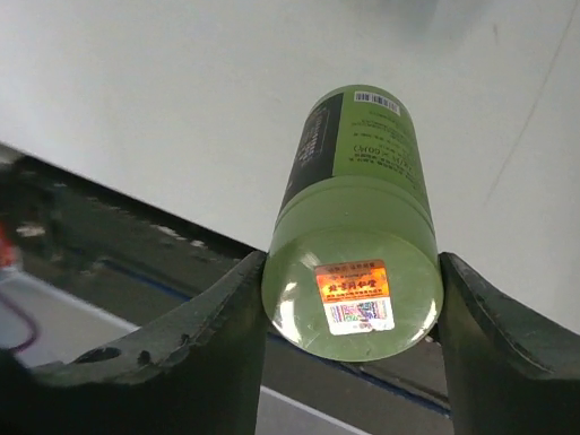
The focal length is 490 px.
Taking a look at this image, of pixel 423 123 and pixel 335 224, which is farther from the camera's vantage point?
pixel 423 123

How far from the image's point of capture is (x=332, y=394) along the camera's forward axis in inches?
15.17

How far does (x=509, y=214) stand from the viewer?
0.258 meters

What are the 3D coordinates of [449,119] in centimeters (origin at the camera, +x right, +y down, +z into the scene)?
(8.5, -5.2, 24.8)

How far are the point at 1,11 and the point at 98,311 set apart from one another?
25.2cm

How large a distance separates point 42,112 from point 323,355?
1.066 ft

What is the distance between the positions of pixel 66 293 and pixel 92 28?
252mm

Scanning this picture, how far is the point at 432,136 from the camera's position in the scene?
25.6 centimetres

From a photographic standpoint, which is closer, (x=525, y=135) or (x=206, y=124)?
(x=525, y=135)

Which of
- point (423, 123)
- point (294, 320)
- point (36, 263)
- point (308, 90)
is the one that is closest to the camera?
point (294, 320)

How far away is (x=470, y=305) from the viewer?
0.097 metres

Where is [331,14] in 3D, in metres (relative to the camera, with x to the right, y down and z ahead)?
(0.022, -0.106, 0.249)

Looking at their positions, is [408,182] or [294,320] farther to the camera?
[408,182]

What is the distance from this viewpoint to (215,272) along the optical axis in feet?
1.238

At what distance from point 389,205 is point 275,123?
0.592ft

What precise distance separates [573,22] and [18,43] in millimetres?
347

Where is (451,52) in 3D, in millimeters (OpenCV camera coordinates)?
(80, -82, 231)

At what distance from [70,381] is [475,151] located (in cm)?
24.7

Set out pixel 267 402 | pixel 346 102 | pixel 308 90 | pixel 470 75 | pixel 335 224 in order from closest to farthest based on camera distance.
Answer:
pixel 267 402 → pixel 335 224 → pixel 346 102 → pixel 470 75 → pixel 308 90

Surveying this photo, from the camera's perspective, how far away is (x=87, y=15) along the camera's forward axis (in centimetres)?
31.7

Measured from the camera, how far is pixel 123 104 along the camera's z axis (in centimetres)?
34.0

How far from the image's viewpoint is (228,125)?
31.1cm

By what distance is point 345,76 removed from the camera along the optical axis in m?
0.262
